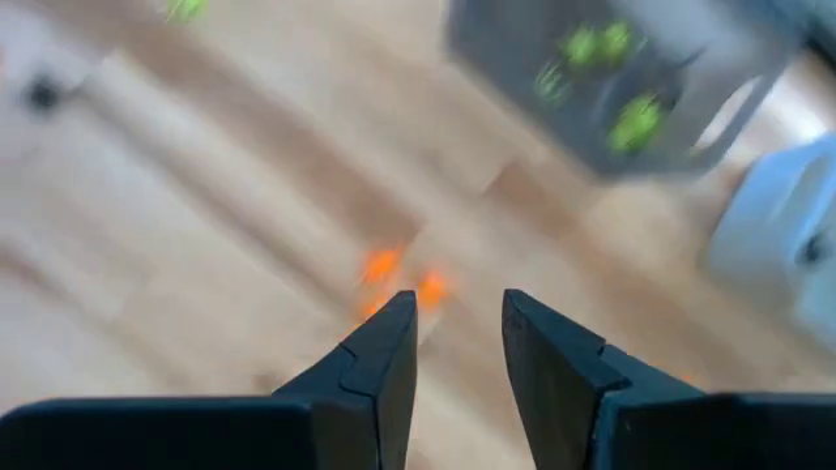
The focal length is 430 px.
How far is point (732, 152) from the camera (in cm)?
34.6
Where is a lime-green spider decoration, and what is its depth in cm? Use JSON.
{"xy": [634, 131], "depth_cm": 32.2}
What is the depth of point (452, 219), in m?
0.304
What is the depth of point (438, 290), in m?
0.300
